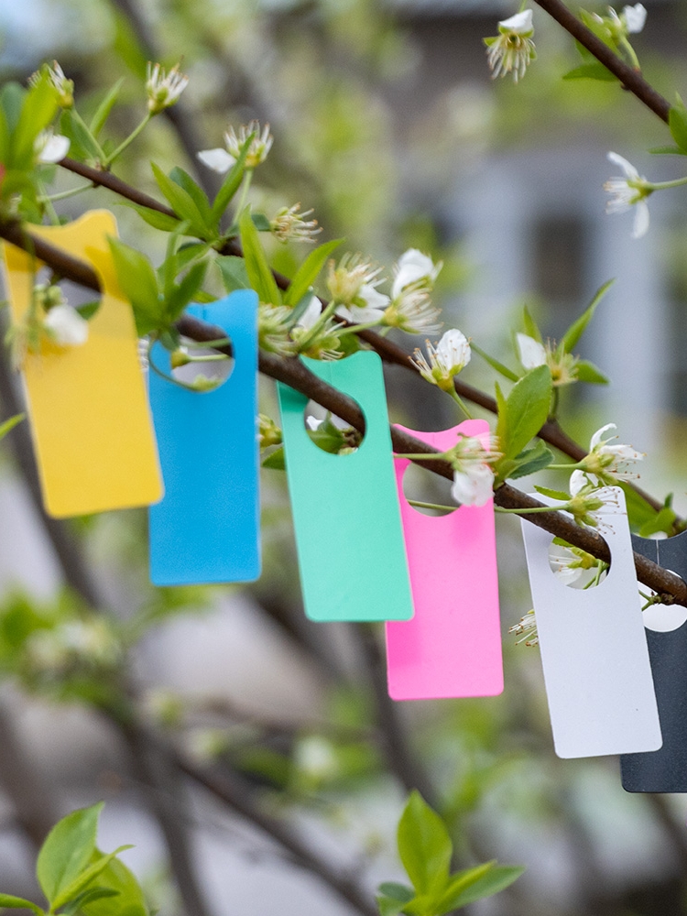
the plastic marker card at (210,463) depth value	32.5 cm.
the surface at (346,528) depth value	32.8 cm.
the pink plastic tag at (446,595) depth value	35.0 cm.
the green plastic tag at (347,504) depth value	32.8 cm.
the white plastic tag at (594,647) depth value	34.7 cm.
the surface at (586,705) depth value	34.6 cm.
